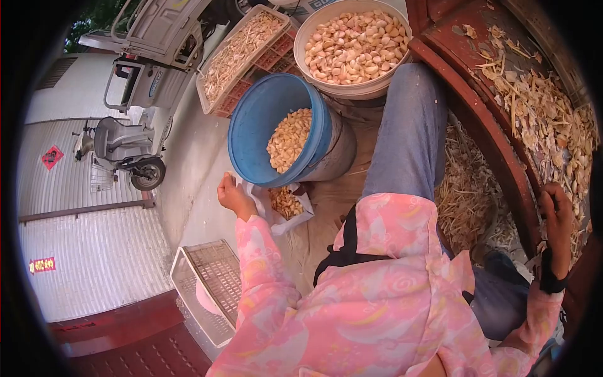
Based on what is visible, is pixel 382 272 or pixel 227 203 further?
pixel 227 203

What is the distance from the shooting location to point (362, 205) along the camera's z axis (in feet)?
1.251

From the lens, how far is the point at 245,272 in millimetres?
335

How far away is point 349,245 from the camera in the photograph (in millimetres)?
334

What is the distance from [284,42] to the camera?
21.62 inches

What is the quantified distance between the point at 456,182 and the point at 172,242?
1953 millimetres

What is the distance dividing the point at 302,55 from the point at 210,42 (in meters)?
1.531

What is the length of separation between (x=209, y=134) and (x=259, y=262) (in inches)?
43.71

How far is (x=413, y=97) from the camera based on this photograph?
0.268 meters

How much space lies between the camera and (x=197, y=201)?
1.176 m

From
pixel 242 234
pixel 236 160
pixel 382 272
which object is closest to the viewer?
pixel 382 272

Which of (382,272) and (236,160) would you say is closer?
(382,272)

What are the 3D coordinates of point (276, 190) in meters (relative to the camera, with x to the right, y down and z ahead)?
(-0.147, -0.013, 0.821)

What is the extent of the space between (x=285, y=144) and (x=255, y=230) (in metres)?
0.364

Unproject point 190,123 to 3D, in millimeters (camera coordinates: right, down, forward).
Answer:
(-929, -548, 1217)

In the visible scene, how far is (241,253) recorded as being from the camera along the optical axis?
1.184 ft

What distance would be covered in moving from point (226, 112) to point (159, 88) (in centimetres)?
57.8

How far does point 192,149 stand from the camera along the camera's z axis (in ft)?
3.990

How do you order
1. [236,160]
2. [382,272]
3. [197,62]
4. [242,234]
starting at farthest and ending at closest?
[197,62] → [236,160] → [242,234] → [382,272]

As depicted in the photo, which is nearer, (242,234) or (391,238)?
(391,238)

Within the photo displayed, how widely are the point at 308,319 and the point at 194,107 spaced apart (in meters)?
1.560

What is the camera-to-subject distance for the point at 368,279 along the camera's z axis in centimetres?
20.2

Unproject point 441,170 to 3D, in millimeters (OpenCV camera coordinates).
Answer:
(363, -63, 441)
